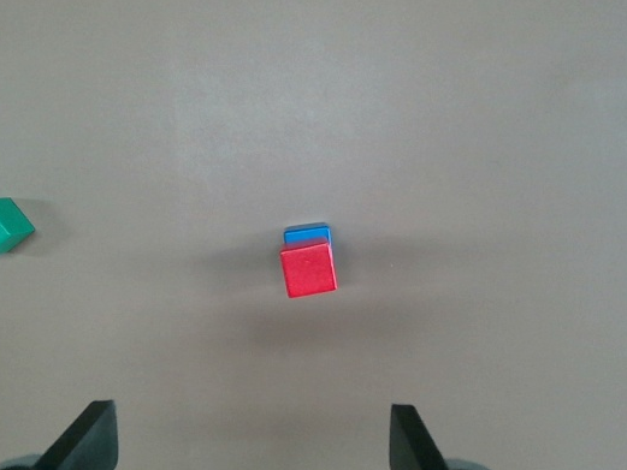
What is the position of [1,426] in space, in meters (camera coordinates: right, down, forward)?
(-0.402, 0.247, 0.570)

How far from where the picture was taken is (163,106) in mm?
525

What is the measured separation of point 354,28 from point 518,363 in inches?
17.49

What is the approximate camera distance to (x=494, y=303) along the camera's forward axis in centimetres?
57.1

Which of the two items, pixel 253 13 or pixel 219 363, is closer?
pixel 253 13

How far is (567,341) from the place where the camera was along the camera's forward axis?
1.906ft

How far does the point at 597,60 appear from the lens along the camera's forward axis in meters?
0.537

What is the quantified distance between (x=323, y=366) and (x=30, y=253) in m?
0.382

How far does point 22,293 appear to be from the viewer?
0.548 meters

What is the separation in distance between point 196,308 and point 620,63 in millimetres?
560

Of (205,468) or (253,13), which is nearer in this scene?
(253,13)

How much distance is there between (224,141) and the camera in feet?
1.750

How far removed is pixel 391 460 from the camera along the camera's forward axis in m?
0.148

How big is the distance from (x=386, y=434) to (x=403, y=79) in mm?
432

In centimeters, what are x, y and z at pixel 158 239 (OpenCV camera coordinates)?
(-18.5, 0.6, 54.6)

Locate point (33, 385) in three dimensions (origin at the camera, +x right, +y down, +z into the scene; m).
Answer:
(-0.356, 0.191, 0.564)

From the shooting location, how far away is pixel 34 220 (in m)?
0.537

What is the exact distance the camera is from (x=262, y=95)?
1.734ft

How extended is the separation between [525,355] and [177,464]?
46.1 centimetres

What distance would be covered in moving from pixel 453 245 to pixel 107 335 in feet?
1.423
